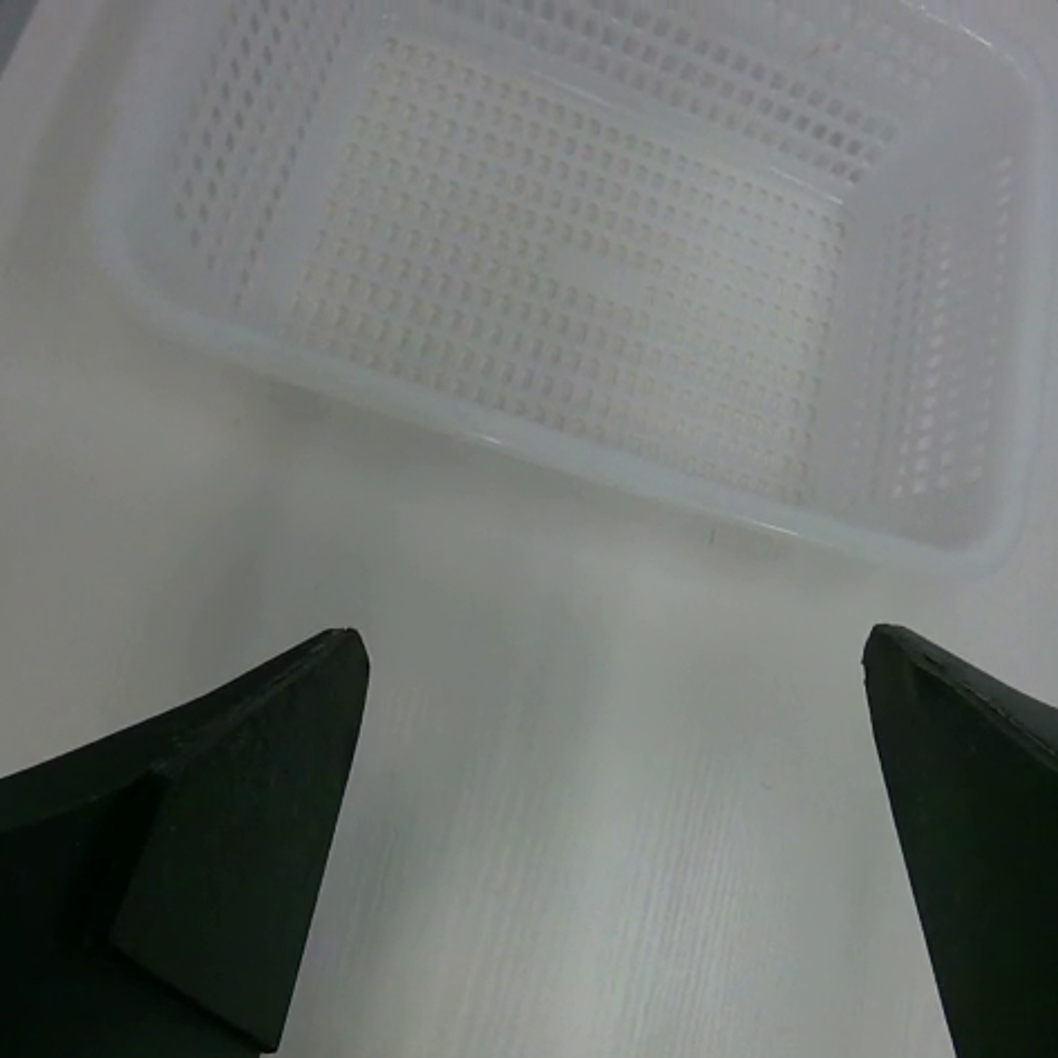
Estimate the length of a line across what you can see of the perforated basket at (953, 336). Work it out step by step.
True span ~ 34.2 cm
Edge pixels: (136, 267), (1024, 276)
Span in the image = sqrt((1024 - 136)**2 + (276 - 267)**2) = 888 px
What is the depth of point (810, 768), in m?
0.405
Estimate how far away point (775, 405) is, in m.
0.437
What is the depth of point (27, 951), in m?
0.066
